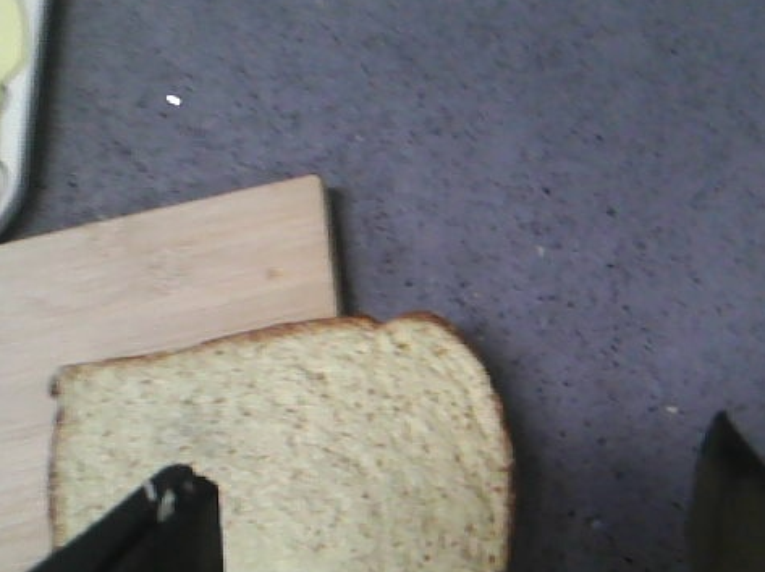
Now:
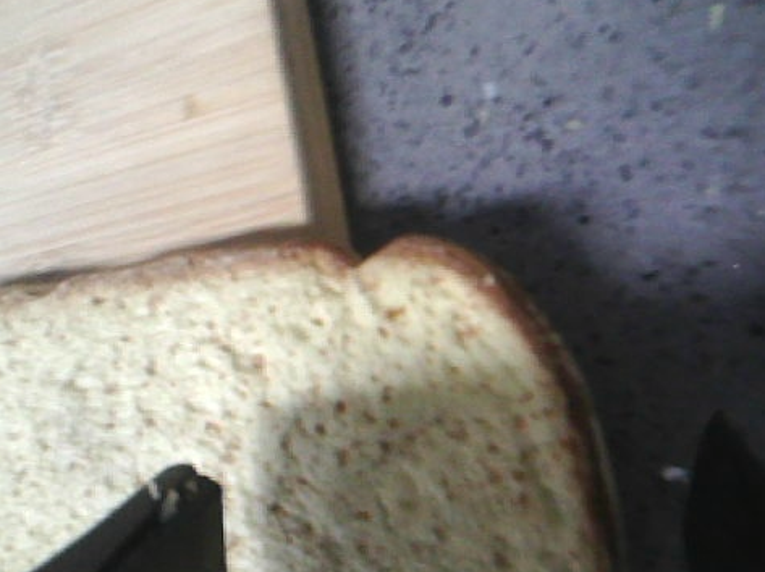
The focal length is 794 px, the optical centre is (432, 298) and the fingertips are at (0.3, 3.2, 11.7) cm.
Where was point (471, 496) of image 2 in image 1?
[441, 428]
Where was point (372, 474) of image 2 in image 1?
[387, 423]
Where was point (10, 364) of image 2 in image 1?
[142, 395]
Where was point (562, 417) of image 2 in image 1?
[488, 385]
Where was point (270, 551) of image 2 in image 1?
[322, 474]
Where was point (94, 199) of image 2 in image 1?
[197, 320]
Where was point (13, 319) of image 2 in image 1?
[152, 367]
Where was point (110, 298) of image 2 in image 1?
[229, 349]
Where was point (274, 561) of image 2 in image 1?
[324, 479]
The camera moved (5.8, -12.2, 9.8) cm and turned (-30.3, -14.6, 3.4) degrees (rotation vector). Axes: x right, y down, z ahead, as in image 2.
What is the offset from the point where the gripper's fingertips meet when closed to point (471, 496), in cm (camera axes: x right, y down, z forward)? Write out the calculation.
In image 1: (441, 428)
Lens distortion: small
With the camera's turn undone = (441, 428) rotated by (30.3, 14.6, -3.4) degrees = (655, -20)
Shift in y = -20 - 496 = -516 px
Pixels from centre = -20 - 298 = -318 px
Depth = (focal length * move down - pixels from centre * move ahead) / shift = (794 * (-12.2) - (-318) * 9.8) / (-516) = (-9686.8 - (-3116.4)) / (-516) = -6570.4 / (-516) = 12.7 cm
Right of the camera = (x - centre x) * depth / focal length = (471 - 432) * 12.7 / 794 = 0.6 cm
Down from the camera = (y - centre y) * depth / focal length = (496 - 298) * 12.7 / 794 = 3.2 cm
From the fingertips = (right, down, depth) - fingertips = (0.6, 3.2, 12.7) - (0.3, 3.2, 11.7) = (0.3, 0.0, 1.0) cm
Between the fingers? maybe
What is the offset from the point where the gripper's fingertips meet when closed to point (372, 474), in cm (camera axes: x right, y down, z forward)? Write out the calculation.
In image 1: (387, 423)
Lens distortion: small
With the camera's turn undone = (387, 423) rotated by (30.3, 14.6, -3.4) degrees = (595, -20)
Shift in y = -20 - 474 = -494 px
Pixels from centre = -20 - 298 = -318 px
Depth = (focal length * move down - pixels from centre * move ahead) / shift = (794 * (-12.2) - (-318) * 9.8) / (-494) = (-9686.8 - (-3116.4)) / (-494) = -6570.4 / (-494) = 13.3 cm
Right of the camera = (x - centre x) * depth / focal length = (372 - 432) * 13.3 / 794 = -1.0 cm
Down from the camera = (y - centre y) * depth / focal length = (474 - 298) * 13.3 / 794 = 2.9 cm
From the fingertips = (right, down, depth) - fingertips = (-1.0, 2.9, 13.3) - (0.3, 3.2, 11.7) = (-1.3, -0.3, 1.6) cm
Between the fingers? no
